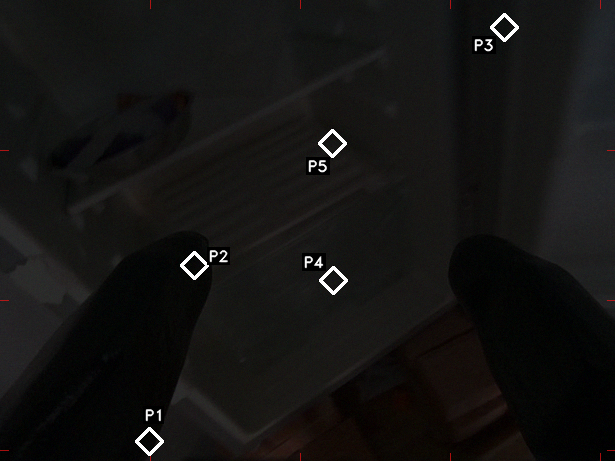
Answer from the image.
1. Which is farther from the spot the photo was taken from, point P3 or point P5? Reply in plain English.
Point P5, it's more distant.
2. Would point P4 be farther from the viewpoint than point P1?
yes
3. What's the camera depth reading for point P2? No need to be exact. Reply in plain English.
Roughly 9 cm from the viewpoint.
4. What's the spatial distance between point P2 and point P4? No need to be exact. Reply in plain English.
I get 56 cm.
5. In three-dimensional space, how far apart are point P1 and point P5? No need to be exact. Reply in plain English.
Estimated: 57 cm.
